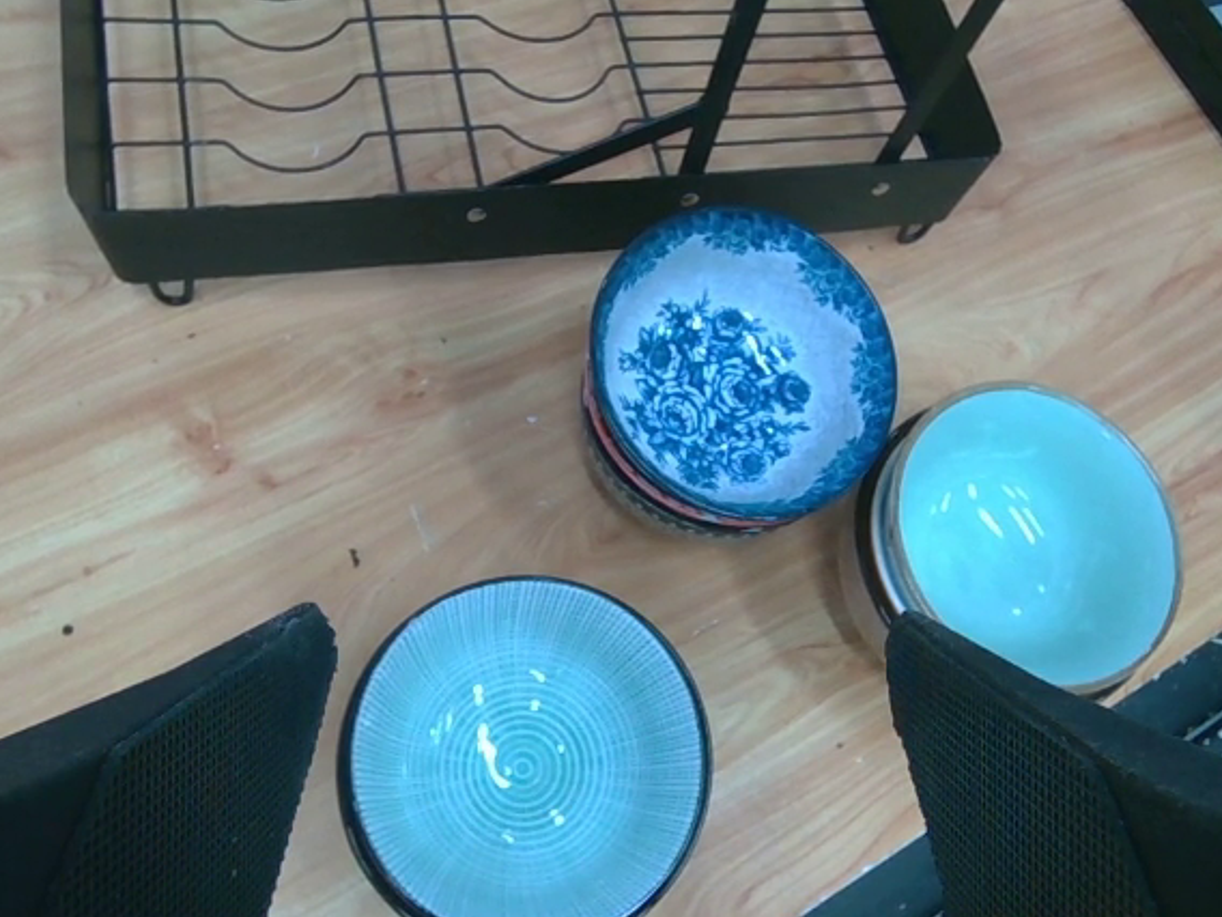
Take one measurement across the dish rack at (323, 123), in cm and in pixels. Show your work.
Physical span: about 41.4 cm
Edges: (65, 140), (999, 140)
Apparent span = 999 - 65 = 934 px
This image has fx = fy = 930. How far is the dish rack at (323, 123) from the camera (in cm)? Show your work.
Distance = focal length * physical span / apparent span = 930 * 41.4 / 934 = 41.2 cm
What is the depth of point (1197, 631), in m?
0.442
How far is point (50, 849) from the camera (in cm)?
7.5
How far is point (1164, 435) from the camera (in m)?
0.479
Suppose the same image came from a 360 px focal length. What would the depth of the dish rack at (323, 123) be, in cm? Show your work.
Distance = focal length * physical span / apparent span = 360 * 41.4 / 934 = 16.0 cm
